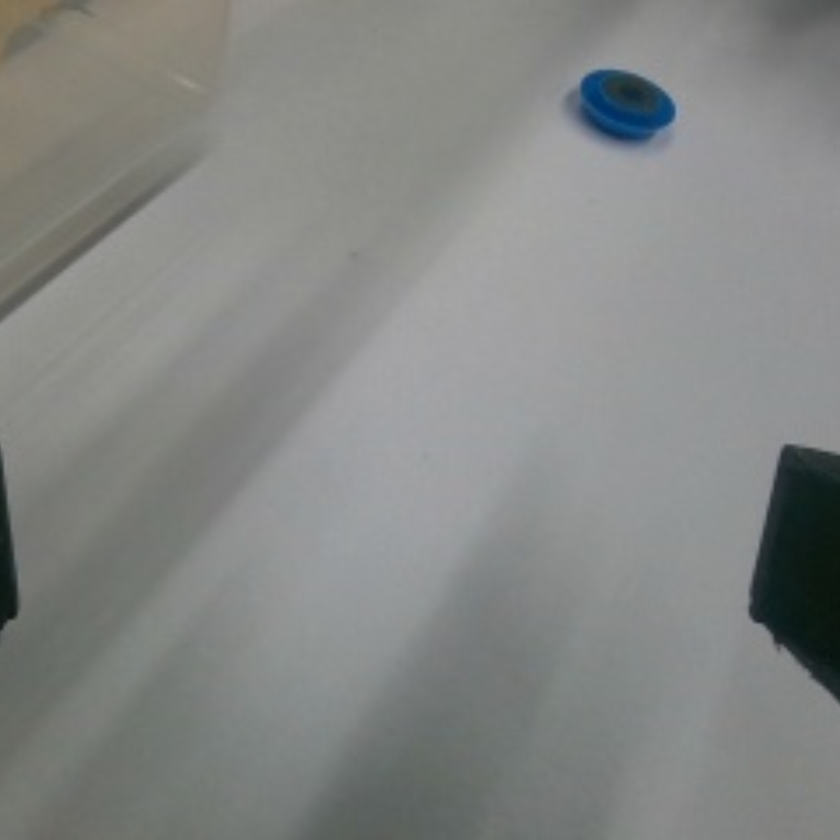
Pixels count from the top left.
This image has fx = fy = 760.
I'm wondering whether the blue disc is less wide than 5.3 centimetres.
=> Yes
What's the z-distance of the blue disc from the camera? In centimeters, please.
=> 21.7
